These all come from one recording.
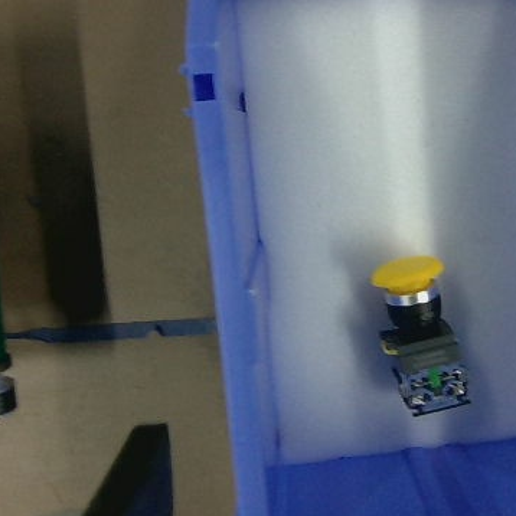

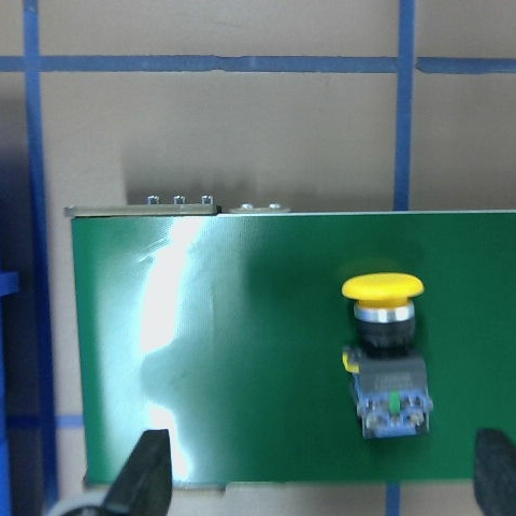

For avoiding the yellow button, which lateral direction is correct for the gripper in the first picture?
left
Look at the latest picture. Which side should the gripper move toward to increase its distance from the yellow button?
left
